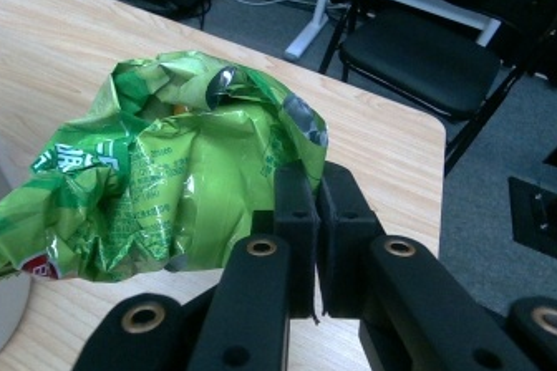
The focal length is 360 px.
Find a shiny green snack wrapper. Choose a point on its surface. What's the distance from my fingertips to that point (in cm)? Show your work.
Where the fingertips would meet: pixel (301, 202), depth: about 11.2 cm
Shiny green snack wrapper: pixel (140, 196), depth: about 9.6 cm
Forward = object depth - fingertip depth = 9.6 - 11.2 = -1.6 cm
Right of the fingertips: about -4.4 cm
Down from the fingertips: about -0.3 cm
Straight-line distance = sqrt(forward^2 + right^2 + down^2) = sqrt((-1.6)^2 + (-4.4)^2 + (-0.3)^2) = 4.7 cm
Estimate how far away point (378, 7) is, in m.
1.900
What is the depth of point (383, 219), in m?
0.339
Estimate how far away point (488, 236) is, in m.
1.185
